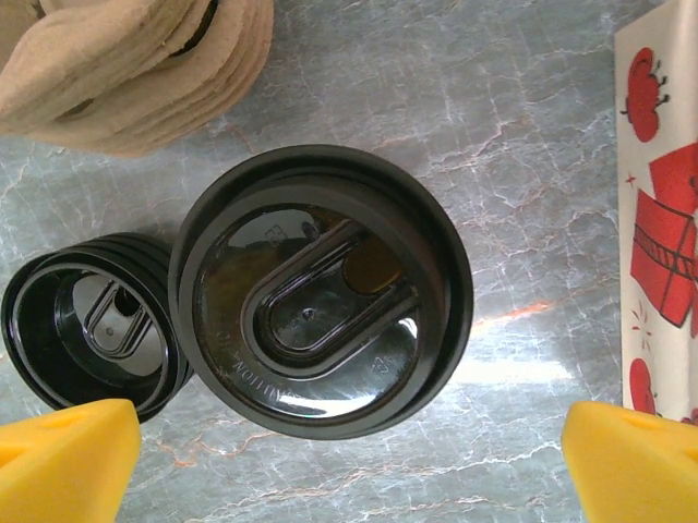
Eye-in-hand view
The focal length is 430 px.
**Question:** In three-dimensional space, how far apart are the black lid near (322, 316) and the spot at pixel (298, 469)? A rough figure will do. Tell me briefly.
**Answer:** Estimated: 19 cm.

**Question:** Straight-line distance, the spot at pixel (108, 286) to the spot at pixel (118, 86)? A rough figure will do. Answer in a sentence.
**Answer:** It's about 11 cm.

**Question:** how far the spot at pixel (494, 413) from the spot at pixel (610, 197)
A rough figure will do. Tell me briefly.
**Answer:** Roughly 13 cm.

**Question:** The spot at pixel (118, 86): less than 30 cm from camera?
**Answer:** yes

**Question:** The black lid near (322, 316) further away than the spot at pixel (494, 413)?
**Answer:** no

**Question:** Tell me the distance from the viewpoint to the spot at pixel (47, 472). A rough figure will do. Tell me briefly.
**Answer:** 7 cm or so.

